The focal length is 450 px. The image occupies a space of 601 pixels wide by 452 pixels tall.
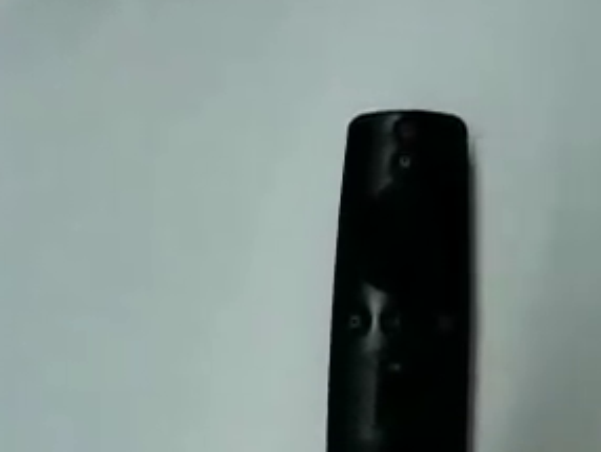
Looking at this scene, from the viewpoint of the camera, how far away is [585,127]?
0.13m

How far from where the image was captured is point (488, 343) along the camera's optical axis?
4.44 inches

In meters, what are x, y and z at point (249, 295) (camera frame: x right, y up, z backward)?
(-0.016, -0.021, -0.139)

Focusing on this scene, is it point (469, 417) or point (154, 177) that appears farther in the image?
point (154, 177)

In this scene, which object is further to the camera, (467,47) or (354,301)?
(467,47)

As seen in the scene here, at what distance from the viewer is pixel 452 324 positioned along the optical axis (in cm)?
10.4

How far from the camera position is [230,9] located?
0.648 feet

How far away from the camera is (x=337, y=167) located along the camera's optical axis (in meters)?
0.15

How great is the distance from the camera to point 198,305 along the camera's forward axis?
143mm

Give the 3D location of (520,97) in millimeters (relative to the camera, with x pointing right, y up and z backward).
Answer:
(72, 49, -139)

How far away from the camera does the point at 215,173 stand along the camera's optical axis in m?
0.16

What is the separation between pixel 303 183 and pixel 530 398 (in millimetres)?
97

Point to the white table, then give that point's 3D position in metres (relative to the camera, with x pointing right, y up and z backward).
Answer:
(83, 263), at (-0.090, -0.010, -0.167)

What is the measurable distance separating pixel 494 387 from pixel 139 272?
4.96 inches

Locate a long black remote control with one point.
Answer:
(400, 360)

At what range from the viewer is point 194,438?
12.8cm

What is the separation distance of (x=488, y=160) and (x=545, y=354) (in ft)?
0.21

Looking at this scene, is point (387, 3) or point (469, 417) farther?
point (387, 3)

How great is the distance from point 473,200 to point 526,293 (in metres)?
0.03
